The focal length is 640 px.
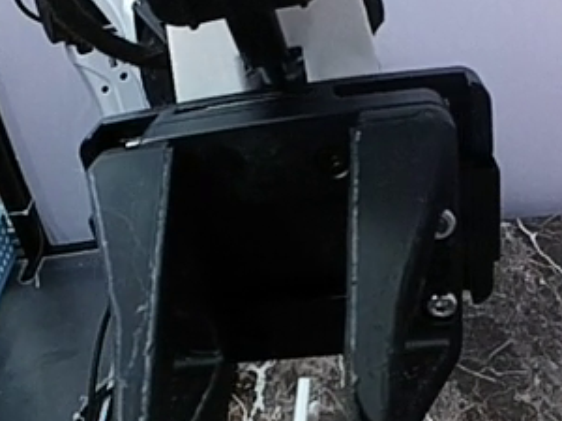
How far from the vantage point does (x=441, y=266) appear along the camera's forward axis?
143mm

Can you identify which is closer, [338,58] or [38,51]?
[338,58]

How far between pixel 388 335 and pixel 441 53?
68.6 centimetres

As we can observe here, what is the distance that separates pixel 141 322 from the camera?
0.110 metres

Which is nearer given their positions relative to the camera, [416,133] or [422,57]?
[416,133]

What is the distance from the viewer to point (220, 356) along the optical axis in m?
0.152

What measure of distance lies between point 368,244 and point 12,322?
732 mm

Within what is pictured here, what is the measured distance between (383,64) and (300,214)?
24.40 inches

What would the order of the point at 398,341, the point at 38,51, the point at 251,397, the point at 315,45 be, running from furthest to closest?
the point at 38,51, the point at 251,397, the point at 315,45, the point at 398,341

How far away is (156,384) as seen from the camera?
0.104m

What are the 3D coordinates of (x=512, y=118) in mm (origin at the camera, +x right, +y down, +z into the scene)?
(292, -121, 775)

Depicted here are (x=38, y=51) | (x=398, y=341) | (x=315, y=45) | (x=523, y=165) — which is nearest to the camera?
(x=398, y=341)

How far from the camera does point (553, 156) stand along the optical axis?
2.628 ft

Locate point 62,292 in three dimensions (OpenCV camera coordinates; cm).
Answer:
(-27.8, 10.1, 78.1)

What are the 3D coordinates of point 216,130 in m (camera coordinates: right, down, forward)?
(-0.014, -0.018, 0.144)

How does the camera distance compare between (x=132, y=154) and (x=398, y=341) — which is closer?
(x=398, y=341)

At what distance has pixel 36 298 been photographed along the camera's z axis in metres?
0.779

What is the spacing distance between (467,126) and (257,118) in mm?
50

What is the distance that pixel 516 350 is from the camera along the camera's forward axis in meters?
0.596

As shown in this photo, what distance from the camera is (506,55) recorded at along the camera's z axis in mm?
730

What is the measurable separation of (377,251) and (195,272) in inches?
1.96

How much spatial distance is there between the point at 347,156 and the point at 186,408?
6.5 cm

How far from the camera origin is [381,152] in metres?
0.125
